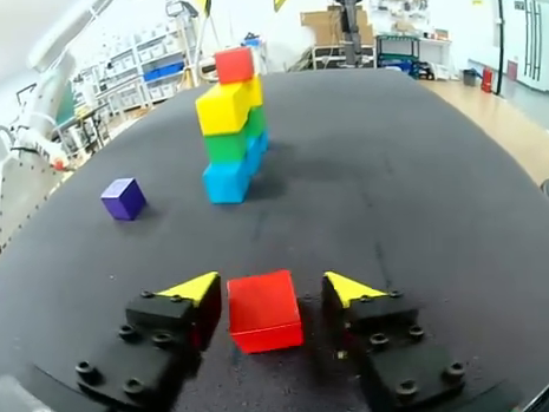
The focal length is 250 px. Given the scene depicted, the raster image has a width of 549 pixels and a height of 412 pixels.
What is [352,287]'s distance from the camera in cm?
8.8

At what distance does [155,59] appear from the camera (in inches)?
146.69

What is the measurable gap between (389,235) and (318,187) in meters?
0.078

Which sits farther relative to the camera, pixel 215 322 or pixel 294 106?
pixel 294 106

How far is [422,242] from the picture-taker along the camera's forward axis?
14.7cm

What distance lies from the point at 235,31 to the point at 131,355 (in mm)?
4551

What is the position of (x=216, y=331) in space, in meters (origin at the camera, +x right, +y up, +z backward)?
(-0.032, -0.070, -0.124)

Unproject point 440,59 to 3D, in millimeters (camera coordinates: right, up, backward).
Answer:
(3020, 2584, -3180)

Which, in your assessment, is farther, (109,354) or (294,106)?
(294,106)

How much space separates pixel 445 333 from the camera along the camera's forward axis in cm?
9.7

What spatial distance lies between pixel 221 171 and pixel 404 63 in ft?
13.763

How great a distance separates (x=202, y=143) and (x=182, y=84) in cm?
456.3

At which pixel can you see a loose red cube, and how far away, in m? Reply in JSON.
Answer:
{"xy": [263, 311], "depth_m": 0.103}

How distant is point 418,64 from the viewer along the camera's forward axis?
10.415 feet

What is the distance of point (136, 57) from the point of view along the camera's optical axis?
3.685 meters

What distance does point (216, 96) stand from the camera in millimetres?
169

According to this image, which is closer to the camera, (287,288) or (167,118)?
(287,288)

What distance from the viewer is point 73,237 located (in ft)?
0.668
